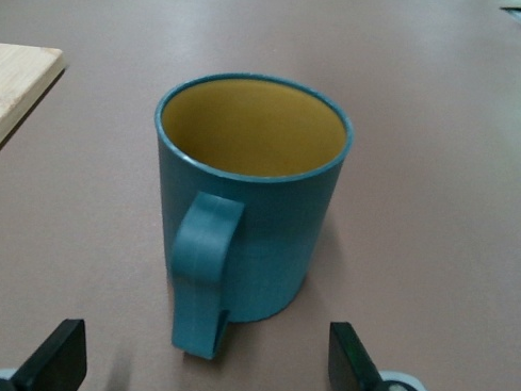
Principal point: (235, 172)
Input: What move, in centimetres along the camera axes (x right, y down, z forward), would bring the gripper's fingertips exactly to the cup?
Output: (2.0, -7.6, 4.9)
